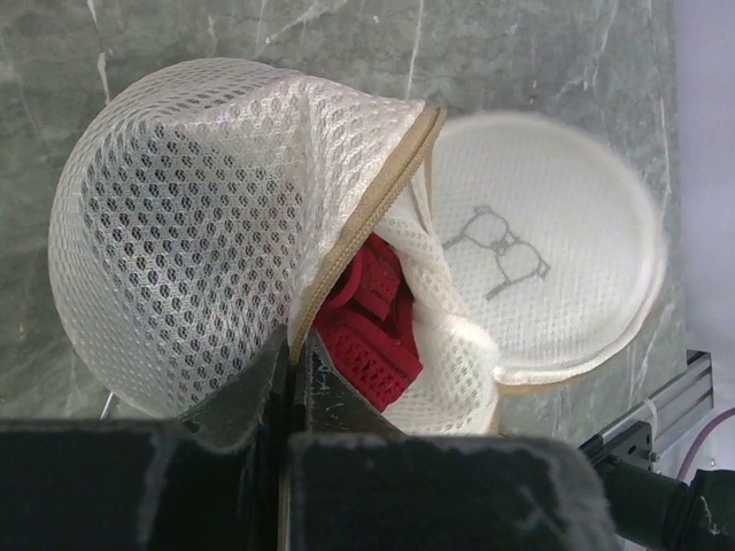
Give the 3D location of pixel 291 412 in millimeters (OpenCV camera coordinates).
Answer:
(-13, 24, 85)

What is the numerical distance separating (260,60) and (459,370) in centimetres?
18.0

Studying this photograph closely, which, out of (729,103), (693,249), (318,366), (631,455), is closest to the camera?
(318,366)

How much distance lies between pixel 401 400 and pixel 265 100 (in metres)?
0.137

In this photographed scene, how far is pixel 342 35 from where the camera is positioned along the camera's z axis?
0.923 feet

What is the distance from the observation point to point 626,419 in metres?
0.522

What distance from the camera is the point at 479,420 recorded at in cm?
22.3

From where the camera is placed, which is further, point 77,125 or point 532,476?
point 77,125

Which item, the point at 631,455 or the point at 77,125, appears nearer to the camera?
the point at 77,125

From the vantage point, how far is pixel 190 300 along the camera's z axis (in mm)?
140

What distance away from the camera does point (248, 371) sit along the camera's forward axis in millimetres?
102

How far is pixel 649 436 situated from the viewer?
1.768 ft

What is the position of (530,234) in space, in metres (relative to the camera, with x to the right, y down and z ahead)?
(0.092, -0.023, 0.293)

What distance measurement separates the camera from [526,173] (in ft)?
0.983

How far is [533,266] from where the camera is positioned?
0.946ft

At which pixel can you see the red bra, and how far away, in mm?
[364,326], 184 mm

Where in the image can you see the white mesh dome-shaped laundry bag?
(178,218)

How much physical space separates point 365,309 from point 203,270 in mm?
73

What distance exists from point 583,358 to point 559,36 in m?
0.294
